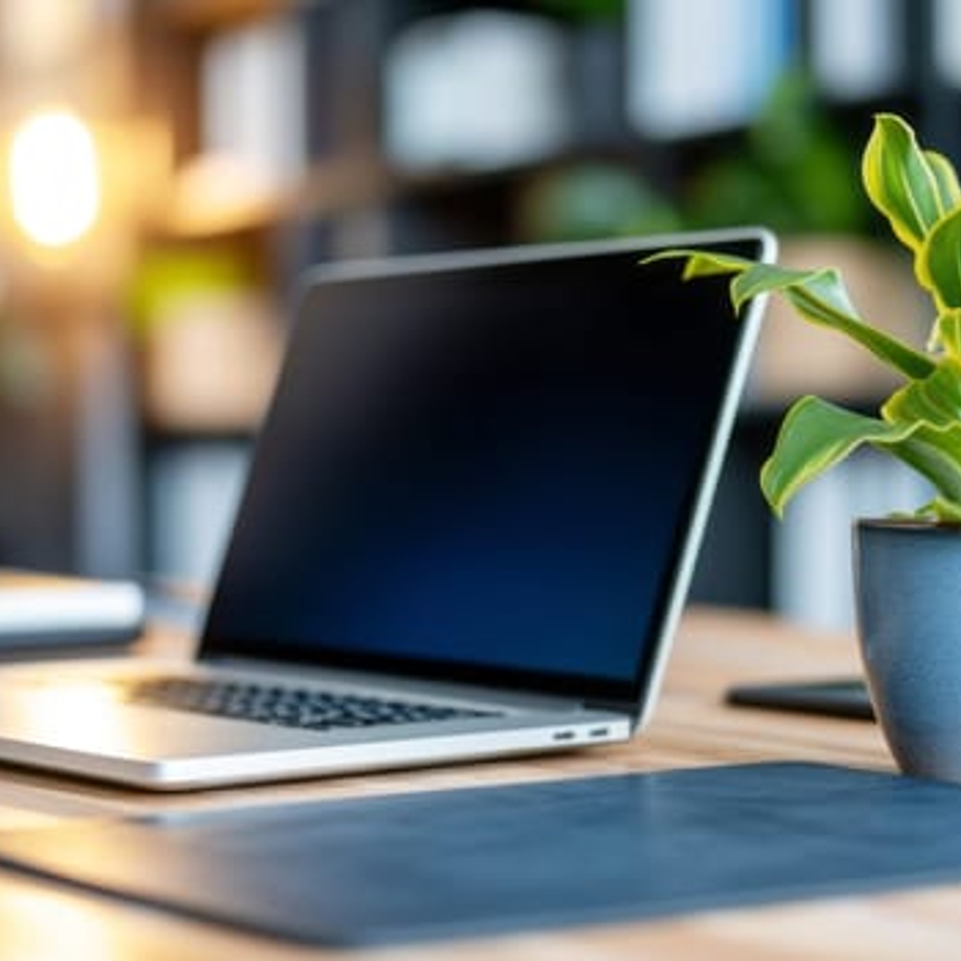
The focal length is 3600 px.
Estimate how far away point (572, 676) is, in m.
1.133
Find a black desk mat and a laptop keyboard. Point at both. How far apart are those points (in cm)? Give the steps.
Black desk mat: pixel (588, 852), depth ~ 88.9 cm
Laptop keyboard: pixel (286, 704), depth ~ 114.3 cm
Difference across the image ~ 9.3 cm
Depth difference = 114.3 - 88.9 = 25.4 cm
Straight-line distance = sqrt(difference across the image**2 + depth difference**2) = sqrt(9.3**2 + 25.4**2) = 27.0 cm
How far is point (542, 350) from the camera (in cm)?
121.8
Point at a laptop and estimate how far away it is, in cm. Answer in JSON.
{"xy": [404, 542], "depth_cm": 124.3}
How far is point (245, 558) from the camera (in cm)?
131.6
